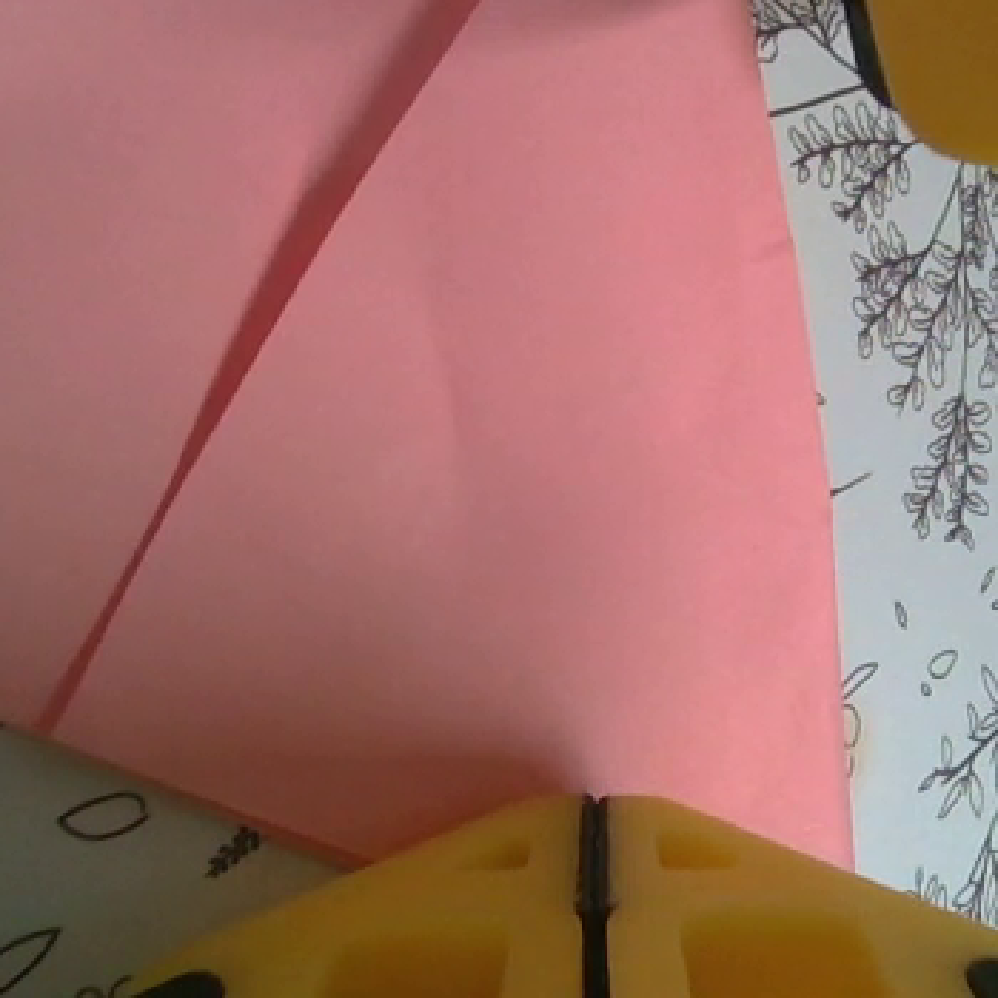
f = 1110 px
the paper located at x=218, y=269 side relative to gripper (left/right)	left
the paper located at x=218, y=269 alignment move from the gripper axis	left: 27 mm; up: 48 mm
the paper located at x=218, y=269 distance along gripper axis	8 mm
